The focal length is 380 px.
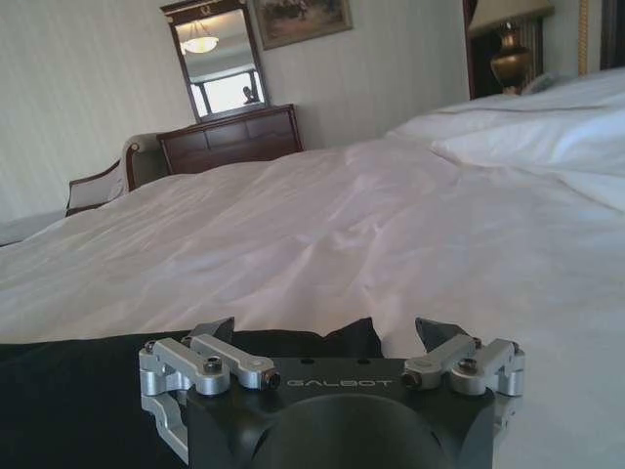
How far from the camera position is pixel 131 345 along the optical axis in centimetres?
32.4

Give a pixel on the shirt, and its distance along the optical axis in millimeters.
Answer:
(87, 391), 281 millimeters

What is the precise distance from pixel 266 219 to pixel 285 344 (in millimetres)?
394

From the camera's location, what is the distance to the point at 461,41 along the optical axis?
10.825 feet

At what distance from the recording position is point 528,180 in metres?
0.566

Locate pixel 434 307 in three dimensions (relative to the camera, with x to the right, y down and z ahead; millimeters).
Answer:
(104, 57, 316)

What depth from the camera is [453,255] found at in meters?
0.382

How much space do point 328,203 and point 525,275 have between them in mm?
406

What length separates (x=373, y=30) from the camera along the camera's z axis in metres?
3.311

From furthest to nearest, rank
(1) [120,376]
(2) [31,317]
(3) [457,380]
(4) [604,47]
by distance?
1. (4) [604,47]
2. (2) [31,317]
3. (1) [120,376]
4. (3) [457,380]

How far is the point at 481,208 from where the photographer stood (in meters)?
0.466

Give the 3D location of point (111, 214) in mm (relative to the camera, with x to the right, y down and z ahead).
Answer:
(-556, -67, 1078)

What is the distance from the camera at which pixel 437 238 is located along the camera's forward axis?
0.422m

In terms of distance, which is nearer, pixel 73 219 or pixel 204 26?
pixel 73 219

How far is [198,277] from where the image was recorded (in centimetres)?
48.1

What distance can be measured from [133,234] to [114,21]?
3.469m

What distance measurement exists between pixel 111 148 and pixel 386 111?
2644 mm

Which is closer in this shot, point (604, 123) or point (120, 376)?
point (120, 376)
